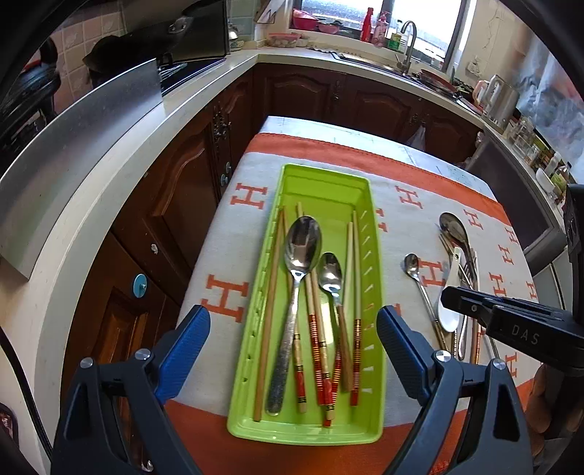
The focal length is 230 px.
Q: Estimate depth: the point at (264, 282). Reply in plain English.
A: The point at (264, 282) is at a depth of 213 millimeters.
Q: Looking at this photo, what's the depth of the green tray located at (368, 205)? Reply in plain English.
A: In camera coordinates, the green tray located at (368, 205) has a depth of 263 millimeters.
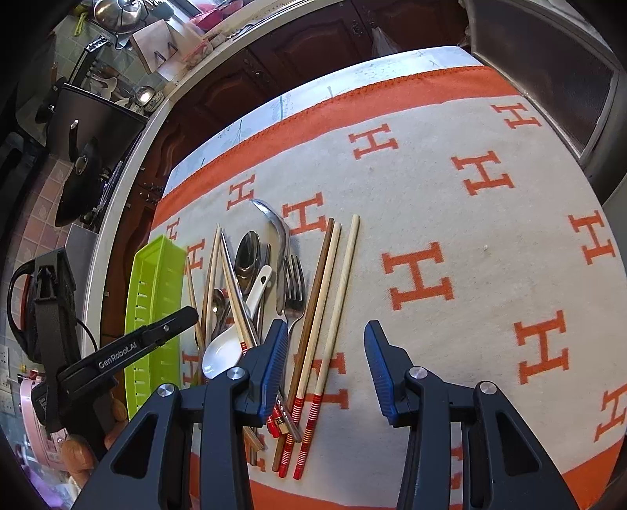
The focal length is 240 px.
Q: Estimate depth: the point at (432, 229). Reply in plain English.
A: The point at (432, 229) is at a depth of 172 millimeters.
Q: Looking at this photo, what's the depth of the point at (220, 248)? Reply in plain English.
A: In camera coordinates, the point at (220, 248) has a depth of 252 millimeters.
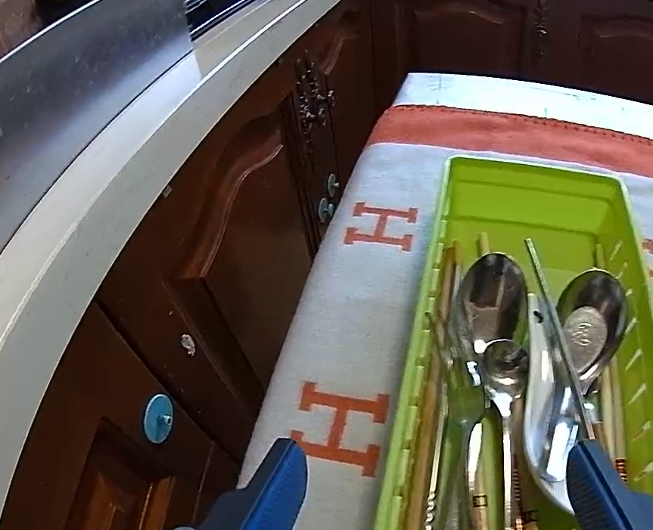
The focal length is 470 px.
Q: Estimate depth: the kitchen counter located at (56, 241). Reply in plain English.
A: The kitchen counter located at (56, 241) is at a depth of 210 millimeters.
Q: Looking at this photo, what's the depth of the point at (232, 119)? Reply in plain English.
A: In camera coordinates, the point at (232, 119) has a depth of 402 millimeters.
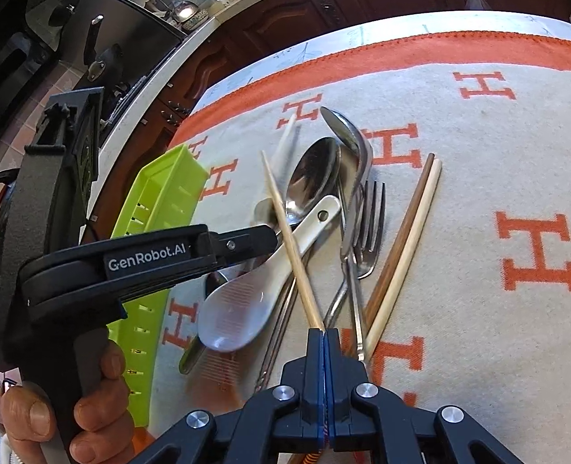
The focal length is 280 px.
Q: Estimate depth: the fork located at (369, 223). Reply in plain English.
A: The fork located at (369, 223) is at a depth of 157 millimeters.
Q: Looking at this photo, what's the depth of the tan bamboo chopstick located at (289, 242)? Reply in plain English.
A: In camera coordinates, the tan bamboo chopstick located at (289, 242) has a depth of 173 millimeters.
